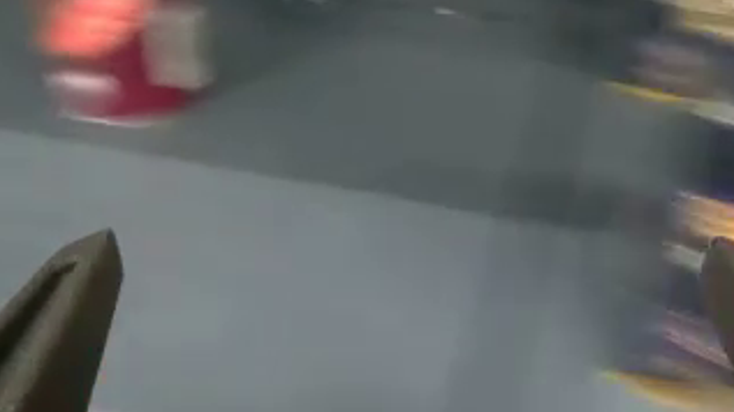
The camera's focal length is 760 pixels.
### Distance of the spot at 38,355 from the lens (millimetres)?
94 mm

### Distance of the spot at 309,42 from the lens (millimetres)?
391 mm

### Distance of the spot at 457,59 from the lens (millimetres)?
375 mm

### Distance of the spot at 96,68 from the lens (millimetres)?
351 mm

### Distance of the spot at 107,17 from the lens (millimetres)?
340 mm

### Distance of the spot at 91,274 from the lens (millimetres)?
113 mm

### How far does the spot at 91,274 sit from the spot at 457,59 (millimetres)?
287 mm

